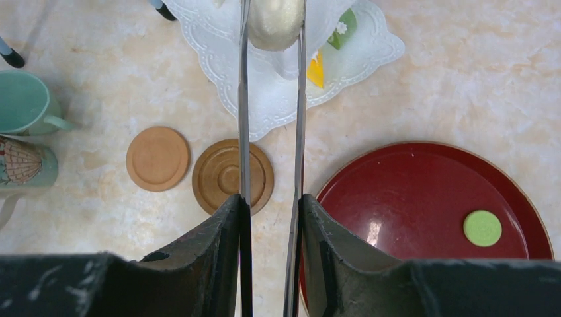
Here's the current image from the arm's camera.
Prompt: If a lid made to fit the orange disc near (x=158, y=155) were put over the green round sweet, would it be too small?
A: no
B: yes
Response: A

Prompt: Held at the same distance in front of a wrist camera, which would block less of the view, the green round sweet or the orange disc?
A: the orange disc
B: the green round sweet
Response: B

Prompt: Imagine wiping the image blank with a sideways stroke beginning at the left border. Does the teal cup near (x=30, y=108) vanish ahead of the centre point?
A: yes
B: no
Response: A

Prompt: To grab the orange disc from the side while staying clear of the green round sweet, approach from its right or left side, camera's view?
A: right
B: left
Response: B

Prompt: Going by the picture, should the teal cup be shifted right or left to make it less off-centre?
A: left
B: right
Response: B

Prompt: If the camera swivels sideways, in which direction, right or left, is the orange disc lost before it is ever centred?
A: left
B: right
Response: B

